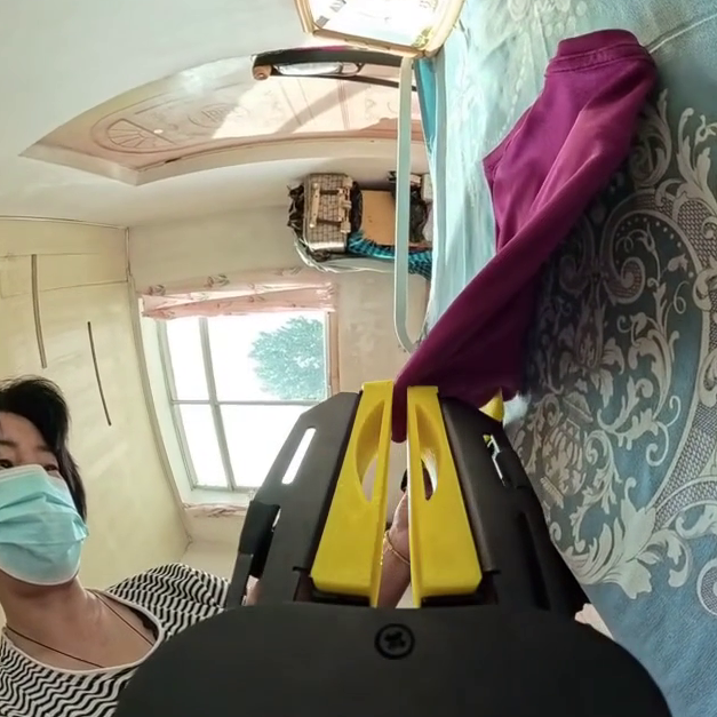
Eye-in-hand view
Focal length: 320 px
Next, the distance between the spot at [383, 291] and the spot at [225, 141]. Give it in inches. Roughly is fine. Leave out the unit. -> 77
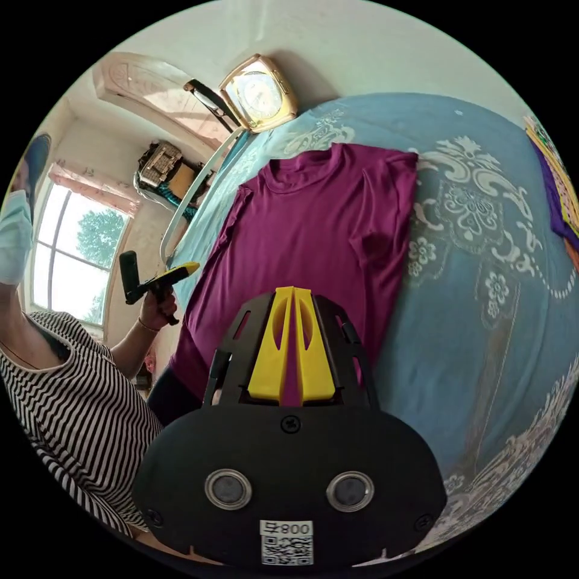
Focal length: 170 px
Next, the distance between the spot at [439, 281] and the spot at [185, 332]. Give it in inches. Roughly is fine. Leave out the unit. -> 25
